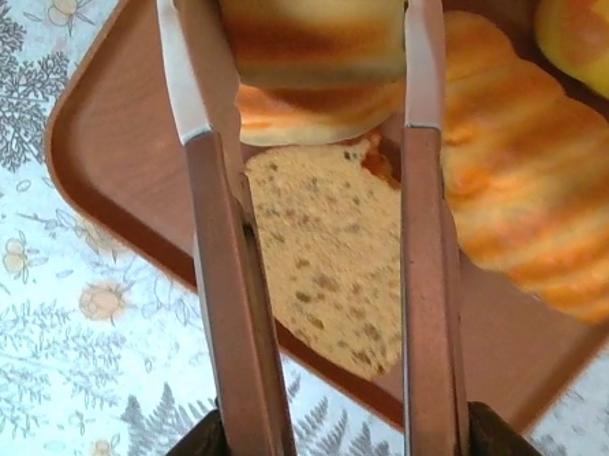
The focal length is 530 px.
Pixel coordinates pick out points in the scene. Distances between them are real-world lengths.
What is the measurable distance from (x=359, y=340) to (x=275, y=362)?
15.4 cm

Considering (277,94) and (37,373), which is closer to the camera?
(277,94)

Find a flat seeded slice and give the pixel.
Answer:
(331,269)

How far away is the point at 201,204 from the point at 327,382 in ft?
0.585

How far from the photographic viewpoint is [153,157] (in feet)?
0.813

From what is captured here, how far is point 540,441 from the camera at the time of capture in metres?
0.268

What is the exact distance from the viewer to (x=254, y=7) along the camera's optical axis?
0.120 meters

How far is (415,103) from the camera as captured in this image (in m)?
0.098

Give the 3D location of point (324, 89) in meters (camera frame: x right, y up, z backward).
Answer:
(0.005, 0.034, -0.133)

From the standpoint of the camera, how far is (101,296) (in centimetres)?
26.2

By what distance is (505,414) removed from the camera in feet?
0.859

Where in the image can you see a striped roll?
(299,44)

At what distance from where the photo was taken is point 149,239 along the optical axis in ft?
0.828

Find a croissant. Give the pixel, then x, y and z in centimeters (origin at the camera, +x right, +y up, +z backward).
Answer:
(531, 182), at (8.7, 1.8, -20.0)

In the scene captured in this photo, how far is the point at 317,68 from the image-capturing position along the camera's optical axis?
12.7 cm

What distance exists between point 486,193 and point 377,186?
0.044 meters

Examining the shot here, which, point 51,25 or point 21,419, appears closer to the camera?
point 51,25

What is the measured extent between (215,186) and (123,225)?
0.563 ft

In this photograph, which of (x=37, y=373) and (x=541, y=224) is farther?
(x=37, y=373)

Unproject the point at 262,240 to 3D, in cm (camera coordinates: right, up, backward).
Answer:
(-1.8, -0.6, -22.9)
